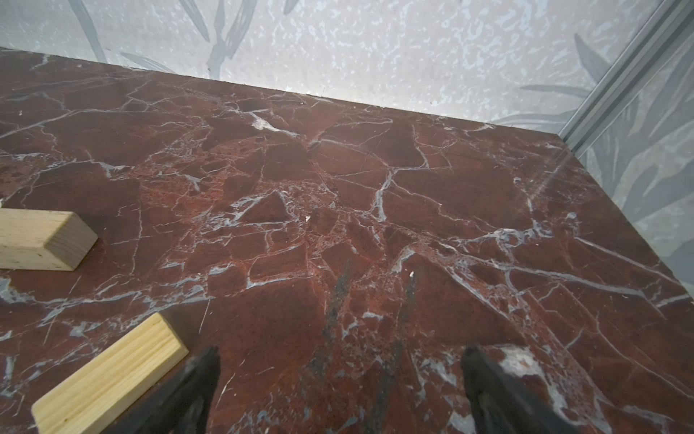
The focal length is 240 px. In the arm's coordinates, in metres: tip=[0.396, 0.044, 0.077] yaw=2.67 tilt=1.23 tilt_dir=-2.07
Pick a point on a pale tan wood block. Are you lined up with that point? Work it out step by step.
Pale tan wood block: at (85, 403)
Going straight down, the gripper lands at: (325, 396)
Gap right in the picture ≈ -0.122 m
Gap up in the picture ≈ -0.006 m
Picture right, in the arm's axes = (cos(yaw), sin(yaw)) = (cos(2.67), sin(2.67)) = (-0.891, 0.454)
Picture up, in the arm's axes = (-sin(yaw), cos(yaw)) = (-0.454, -0.891)
Move = gap right · picture right + gap up · picture up = -0.122 · (-0.891, 0.454) + (-0.006) · (-0.454, -0.891) = (0.111, -0.050) m
Goal = tip + move = (0.396, 0.044) + (0.111, -0.050) = (0.507, -0.006) m
Length of the move = √(0.111² + (-0.050)²) = 0.122 m
Lined up (within 0.02 m)? 0.122 ≥ 0.02, so no
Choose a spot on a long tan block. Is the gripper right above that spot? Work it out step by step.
Long tan block: at (54, 234)
Going straight down, the gripper lands at: (325, 396)
Gap right in the picture ≈ -0.186 m
Gap up in the picture ≈ 0.079 m
Picture right, in the arm's axes = (cos(yaw), sin(yaw)) = (cos(2.67), sin(2.67)) = (-0.891, 0.454)
Picture up, in the arm's axes = (-sin(yaw), cos(yaw)) = (-0.454, -0.891)
Move = gap right · picture right + gap up · picture up = -0.186 · (-0.891, 0.454) + 0.079 · (-0.454, -0.891) = (0.130, -0.155) m
Goal = tip + move = (0.396, 0.044) + (0.130, -0.155) = (0.526, -0.111) m
Length of the move = √(0.130² + (-0.155)²) = 0.202 m
Lined up (within 0.02 m)? 0.202 ≥ 0.02, so no
